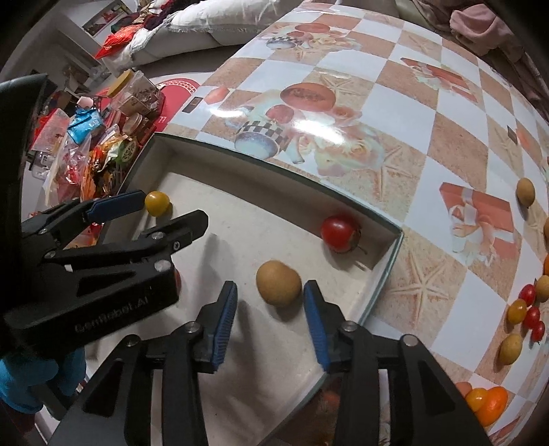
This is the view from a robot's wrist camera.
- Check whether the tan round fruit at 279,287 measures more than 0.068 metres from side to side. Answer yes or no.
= No.
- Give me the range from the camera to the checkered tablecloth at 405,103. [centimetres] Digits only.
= 13.6
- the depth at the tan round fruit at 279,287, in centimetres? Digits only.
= 10.8
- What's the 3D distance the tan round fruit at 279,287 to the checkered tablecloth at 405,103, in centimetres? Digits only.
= 19.3
